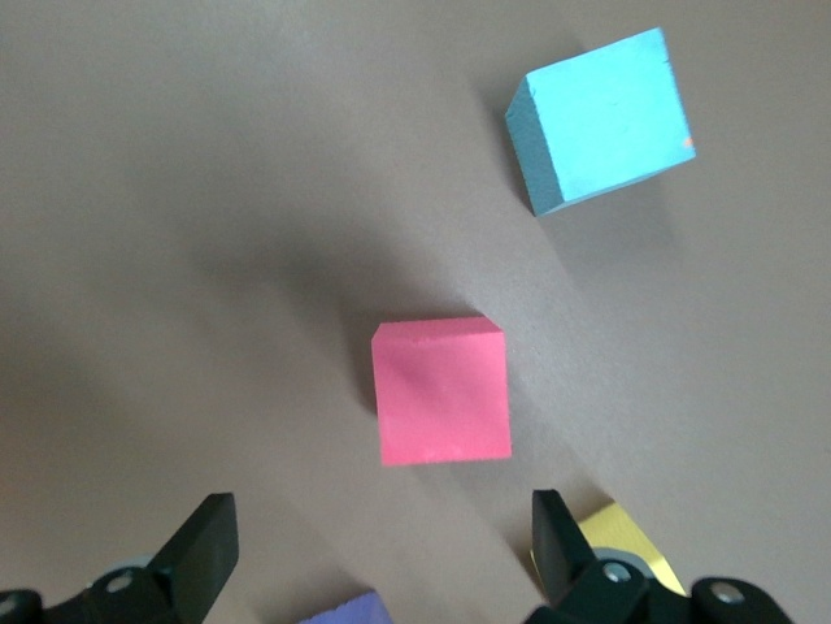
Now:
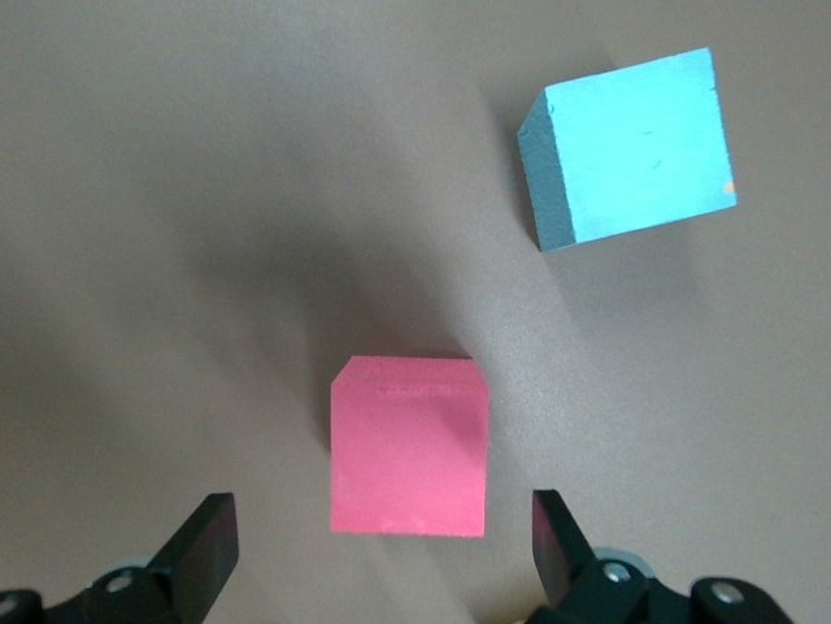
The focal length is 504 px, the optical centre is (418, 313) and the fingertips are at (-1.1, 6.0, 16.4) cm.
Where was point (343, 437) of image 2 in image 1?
[385, 385]
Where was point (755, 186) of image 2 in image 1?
[712, 141]
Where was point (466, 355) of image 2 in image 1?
[479, 313]
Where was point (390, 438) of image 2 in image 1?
[424, 384]
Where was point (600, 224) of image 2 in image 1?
[584, 184]
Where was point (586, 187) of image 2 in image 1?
[568, 155]
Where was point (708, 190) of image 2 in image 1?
[670, 147]
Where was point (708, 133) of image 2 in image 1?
[664, 99]
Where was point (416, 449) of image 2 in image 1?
[447, 389]
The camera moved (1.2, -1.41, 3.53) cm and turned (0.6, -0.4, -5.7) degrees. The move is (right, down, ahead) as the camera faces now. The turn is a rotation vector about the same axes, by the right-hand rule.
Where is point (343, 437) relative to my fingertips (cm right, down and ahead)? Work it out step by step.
In image 1: (385, 385)
Lens distortion: small
With the camera's turn undone = (385, 385) rotated by (-0.6, 0.4, 5.7) degrees = (381, 387)
Shift in y = 387 - 437 = -50 px
Pixels from centre = 387 - 313 = 74 px
Depth = (focal length * move down - pixels from centre * move ahead) / shift = (504 * (-1.41) - 74 * 3.53) / (-50) = (-710.64 - 261.22) / (-50) = -971.86 / (-50) = 19.4 cm
Right of the camera = (x - centre x) * depth / focal length = (343 - 418) * 19.4 / 504 = -2.9 cm
Down from the camera = (y - centre y) * depth / focal length = (437 - 313) * 19.4 / 504 = 4.8 cm
From the fingertips = (right, down, depth) - fingertips = (-2.9, 4.8, 19.4) - (-1.1, 6.0, 16.4) = (-1.8, -1.2, 3.0) cm
Between the fingers? no
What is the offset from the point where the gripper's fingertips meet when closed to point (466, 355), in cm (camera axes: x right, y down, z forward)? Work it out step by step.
In image 1: (479, 313)
Lens distortion: small
With the camera's turn undone = (479, 313) rotated by (-0.6, 0.4, 5.7) degrees = (482, 325)
Shift in y = 325 - 355 = -30 px
Pixels from centre = 325 - 313 = 12 px
Depth = (focal length * move down - pixels from centre * move ahead) / shift = (504 * (-1.41) - 12 * 3.53) / (-30) = (-710.64 - 42.36) / (-30) = -753 / (-30) = 25.1 cm
Right of the camera = (x - centre x) * depth / focal length = (466 - 418) * 25.1 / 504 = 2.4 cm
Down from the camera = (y - centre y) * depth / focal length = (355 - 313) * 25.1 / 504 = 2.1 cm
From the fingertips = (right, down, depth) - fingertips = (2.4, 2.1, 25.1) - (-1.1, 6.0, 16.4) = (3.5, -3.9, 8.7) cm
Between the fingers? no
